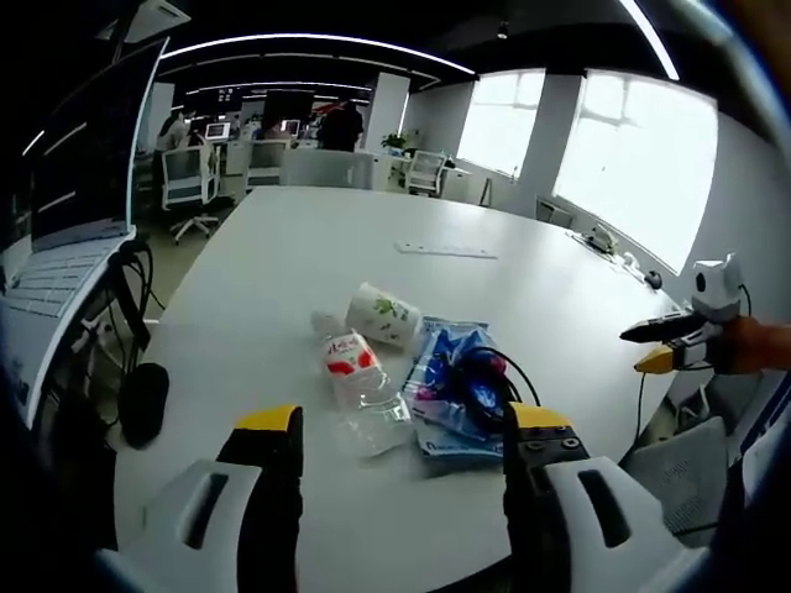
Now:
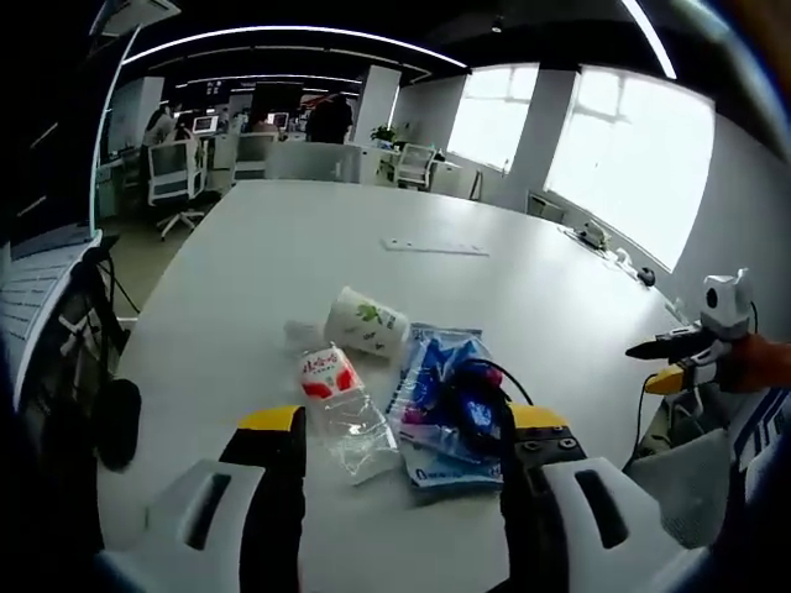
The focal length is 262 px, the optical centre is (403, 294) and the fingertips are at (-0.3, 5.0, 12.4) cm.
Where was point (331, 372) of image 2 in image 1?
[353, 353]
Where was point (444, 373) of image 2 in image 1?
[453, 359]
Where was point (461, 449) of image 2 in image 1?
[468, 425]
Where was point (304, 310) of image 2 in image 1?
[325, 304]
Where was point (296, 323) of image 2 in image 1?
[319, 312]
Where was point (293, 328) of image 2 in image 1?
[317, 316]
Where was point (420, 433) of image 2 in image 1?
[431, 409]
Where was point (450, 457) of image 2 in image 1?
[458, 434]
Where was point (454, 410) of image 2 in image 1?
[462, 391]
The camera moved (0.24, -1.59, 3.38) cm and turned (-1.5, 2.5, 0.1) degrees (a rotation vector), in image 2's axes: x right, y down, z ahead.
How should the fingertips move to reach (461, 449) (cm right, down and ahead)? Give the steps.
Same point in image 1: (468, 425)
Lens distortion: too large to triangulate
Depth by eye ≈ 19.6 cm
Right of the camera ≈ 5.1 cm
Down from the camera ≈ 13.5 cm
Offset = (right, down, depth) − fingertips = (5.1, 13.5, 19.6) − (-0.3, 5.0, 12.4) = (5.4, 8.5, 7.2) cm
Between the fingers? no
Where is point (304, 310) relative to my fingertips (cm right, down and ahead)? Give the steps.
Same point in image 1: (325, 304)
Lens distortion: small
Without the rotation = (325, 304) rotated by (1.5, -2.5, -0.1) degrees = (312, 297)
Disparity in y = 297 − 310 = -13 px
Pixels from centre = 297 − 294 = 3 px
Depth = (focal length × move down − pixels from centre × move ahead) ÷ disparity = (262 × (-1.59) − 3 × 3.38) ÷ (-13) = (-416.58 − 10.14) ÷ (-13) = -426.72 ÷ (-13) = 32.8 cm
Right of the camera ≈ -13.1 cm
Down from the camera ≈ 2.1 cm
Offset = (right, down, depth) − fingertips = (-13.1, 2.1, 32.8) − (-0.3, 5.0, 12.4) = (-12.8, -2.9, 20.4) cm
Between the fingers? no
